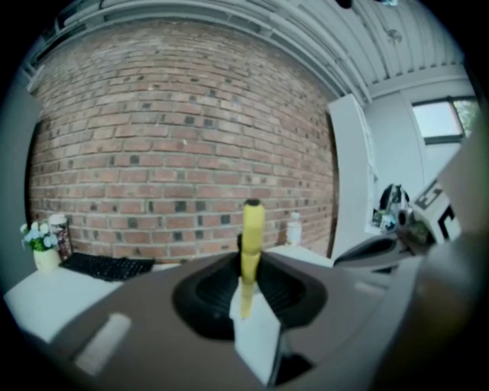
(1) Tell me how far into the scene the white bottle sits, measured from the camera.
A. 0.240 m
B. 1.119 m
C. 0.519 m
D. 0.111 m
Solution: C. 0.519 m
